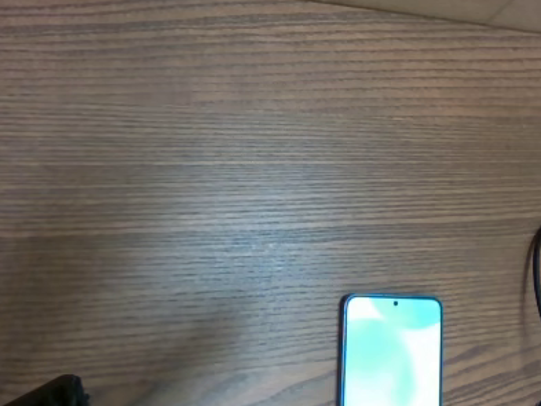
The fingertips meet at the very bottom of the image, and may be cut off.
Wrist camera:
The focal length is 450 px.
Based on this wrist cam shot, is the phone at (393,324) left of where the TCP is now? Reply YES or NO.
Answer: NO
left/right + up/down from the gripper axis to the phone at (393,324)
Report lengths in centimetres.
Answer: Right by 6.1 cm; down by 11.4 cm
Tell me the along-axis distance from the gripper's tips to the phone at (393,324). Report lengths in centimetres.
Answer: Approximately 18.1 cm
